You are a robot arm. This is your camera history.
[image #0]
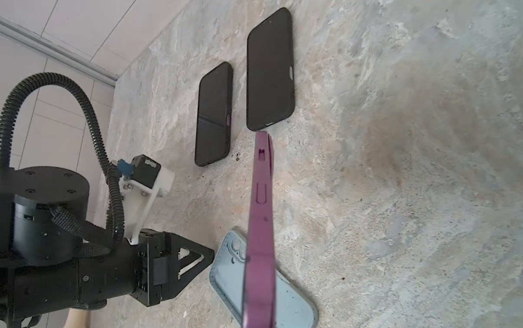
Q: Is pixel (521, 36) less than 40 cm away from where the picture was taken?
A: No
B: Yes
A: B
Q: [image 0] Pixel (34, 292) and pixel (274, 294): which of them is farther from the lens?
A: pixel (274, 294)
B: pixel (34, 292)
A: B
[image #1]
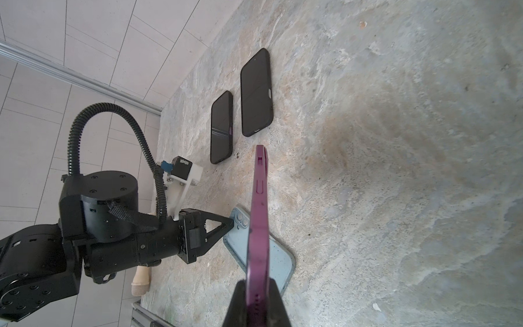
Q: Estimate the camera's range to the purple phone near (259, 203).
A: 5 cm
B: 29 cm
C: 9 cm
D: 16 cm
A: C
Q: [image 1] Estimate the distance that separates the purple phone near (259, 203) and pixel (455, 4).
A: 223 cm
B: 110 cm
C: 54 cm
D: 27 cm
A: D
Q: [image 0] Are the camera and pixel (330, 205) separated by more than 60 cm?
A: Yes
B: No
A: B
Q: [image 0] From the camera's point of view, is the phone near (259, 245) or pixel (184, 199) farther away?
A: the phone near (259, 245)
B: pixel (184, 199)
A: B
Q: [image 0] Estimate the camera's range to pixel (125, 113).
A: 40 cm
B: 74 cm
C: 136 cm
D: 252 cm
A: B
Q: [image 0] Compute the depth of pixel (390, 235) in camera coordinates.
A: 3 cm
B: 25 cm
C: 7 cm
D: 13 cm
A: B
